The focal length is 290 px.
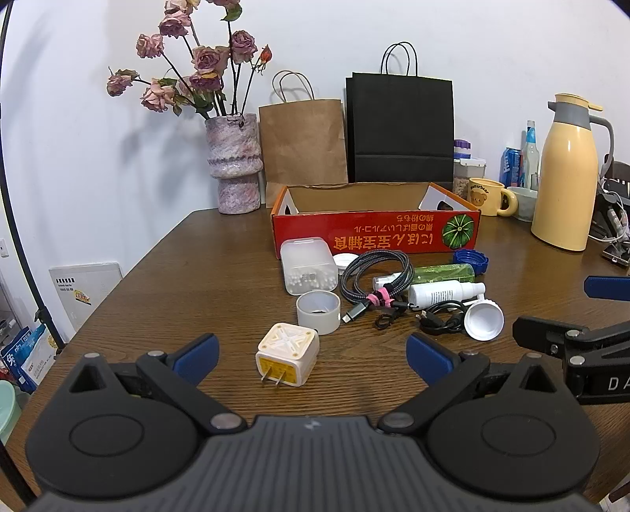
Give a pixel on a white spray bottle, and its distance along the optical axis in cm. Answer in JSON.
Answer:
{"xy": [443, 293], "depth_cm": 30.4}

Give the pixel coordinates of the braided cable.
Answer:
(373, 278)

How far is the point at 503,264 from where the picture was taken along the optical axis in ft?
1.325

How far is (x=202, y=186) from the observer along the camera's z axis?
2.578 feet

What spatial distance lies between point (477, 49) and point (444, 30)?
0.118 m

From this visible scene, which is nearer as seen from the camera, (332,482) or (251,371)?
(332,482)

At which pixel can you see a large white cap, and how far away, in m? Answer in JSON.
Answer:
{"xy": [484, 318], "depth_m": 0.259}

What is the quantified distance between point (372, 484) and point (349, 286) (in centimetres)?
33.4

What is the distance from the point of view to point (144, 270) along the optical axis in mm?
453

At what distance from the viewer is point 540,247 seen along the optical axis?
0.453 metres

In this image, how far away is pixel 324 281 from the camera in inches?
14.14

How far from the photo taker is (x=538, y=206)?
0.484 metres

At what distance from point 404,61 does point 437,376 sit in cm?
83.2

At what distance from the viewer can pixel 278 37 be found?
1.996 ft

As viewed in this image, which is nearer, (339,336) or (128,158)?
(339,336)

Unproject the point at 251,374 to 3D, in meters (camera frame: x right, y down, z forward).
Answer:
(-0.055, 0.100, 0.246)

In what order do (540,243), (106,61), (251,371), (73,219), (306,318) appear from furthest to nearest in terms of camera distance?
(73,219) > (106,61) > (540,243) > (306,318) > (251,371)

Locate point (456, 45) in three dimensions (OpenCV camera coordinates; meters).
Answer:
(0.422, -0.638, 0.607)

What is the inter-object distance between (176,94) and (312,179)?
39.5 centimetres

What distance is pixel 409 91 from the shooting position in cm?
58.8

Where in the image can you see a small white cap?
[344, 260]

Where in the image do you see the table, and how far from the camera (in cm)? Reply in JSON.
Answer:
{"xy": [165, 283], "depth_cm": 40.9}

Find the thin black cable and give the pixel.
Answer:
[441,319]
